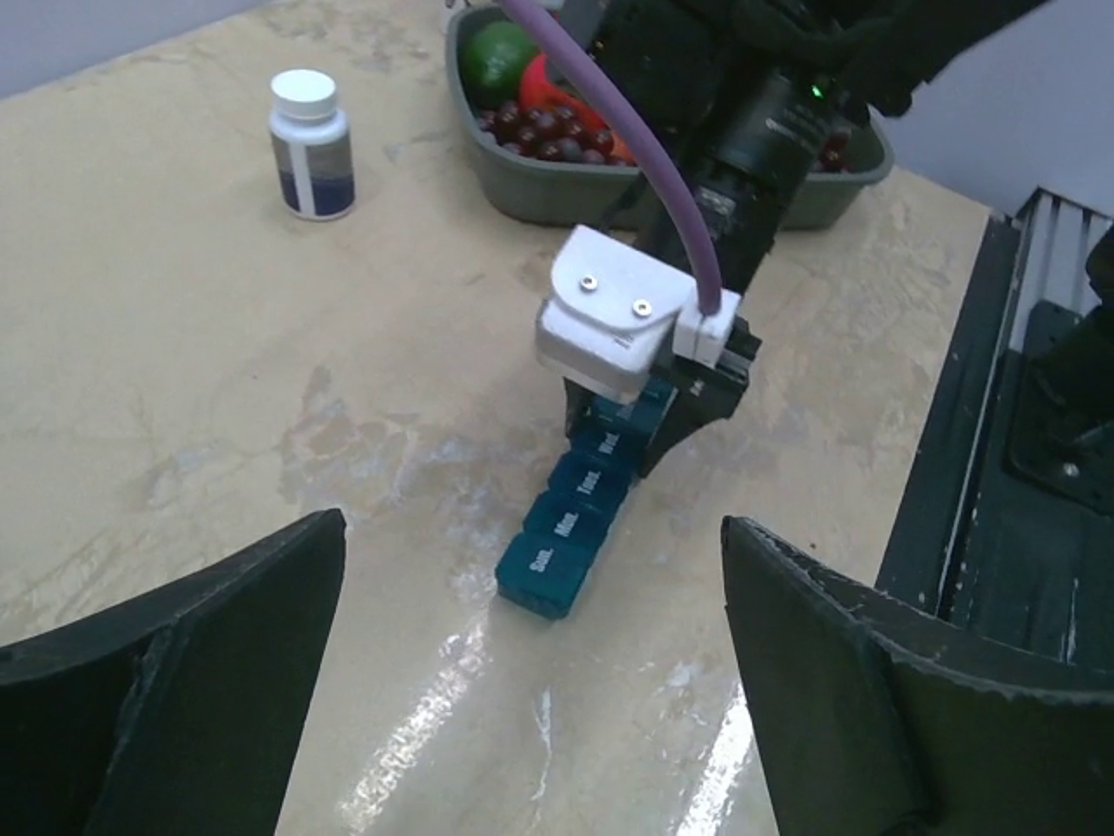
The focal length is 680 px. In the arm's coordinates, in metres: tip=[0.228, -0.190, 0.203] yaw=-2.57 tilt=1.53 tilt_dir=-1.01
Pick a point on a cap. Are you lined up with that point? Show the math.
Cap: at (303, 91)
Where the gripper would land if it went straight down: (494, 753)
Offset right in the image ≈ -0.146 m
Offset up in the image ≈ 0.355 m
Image right, in the arm's axes = (cos(yaw), sin(yaw)) = (cos(-2.57), sin(-2.57)) = (-0.841, -0.541)
Image up, in the arm's axes = (-sin(yaw), cos(yaw)) = (0.541, -0.841)
Move = offset right × image right + offset up × image up = -0.146 × (-0.841, -0.541) + 0.355 × (0.541, -0.841) = (0.315, -0.220) m
Target = tip + move = (0.228, -0.190) + (0.315, -0.220) = (0.543, -0.410) m
Distance to move = √(0.315² + (-0.220)²) = 0.384 m
Lined up (within 0.02 m)? 0.384 ≥ 0.02, so no
